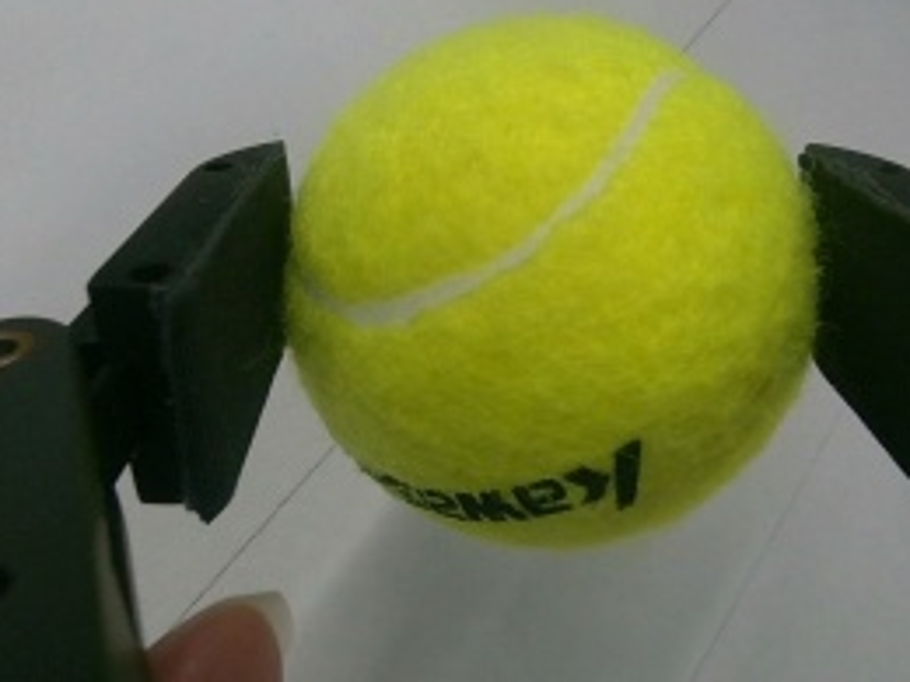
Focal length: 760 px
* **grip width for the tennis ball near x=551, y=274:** 6.7 centimeters
